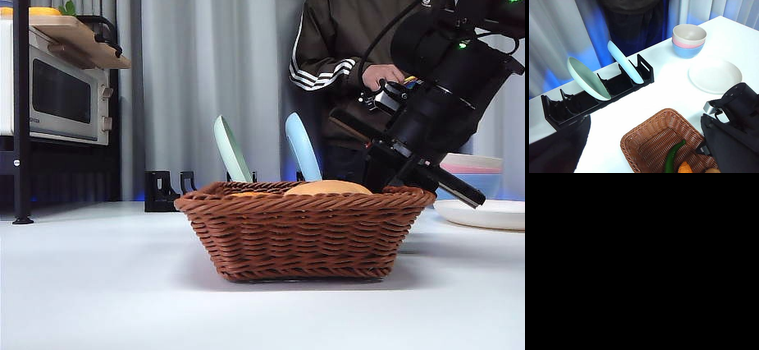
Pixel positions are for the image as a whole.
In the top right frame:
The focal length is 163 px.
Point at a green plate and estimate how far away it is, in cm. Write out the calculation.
Pixel: (588, 79)
Edge pixels: (567, 61), (609, 99)
Size in the image = √((609 − 567)² + (99 − 61)²) = 57 px
Actual size ≈ 18.5 cm
Distance from the camera = focal length × actual size / size in the image = 163 × 18.5 / 57 = 52.9 cm
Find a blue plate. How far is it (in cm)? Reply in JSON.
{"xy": [624, 61], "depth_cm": 53.7}
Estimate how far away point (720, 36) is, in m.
0.893
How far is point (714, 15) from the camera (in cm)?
105.1
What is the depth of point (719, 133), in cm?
10.6
